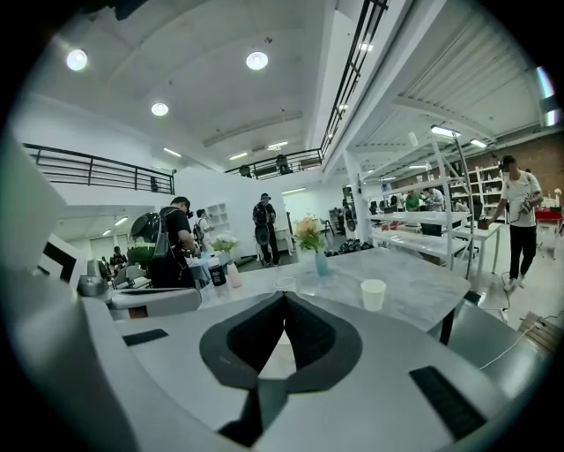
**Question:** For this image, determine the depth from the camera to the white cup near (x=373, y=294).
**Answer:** 0.30 m

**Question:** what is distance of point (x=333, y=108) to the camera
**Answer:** 2.67 m

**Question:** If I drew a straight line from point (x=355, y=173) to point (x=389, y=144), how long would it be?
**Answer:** 1.81 m

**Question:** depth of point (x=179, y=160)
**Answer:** 4.22 m

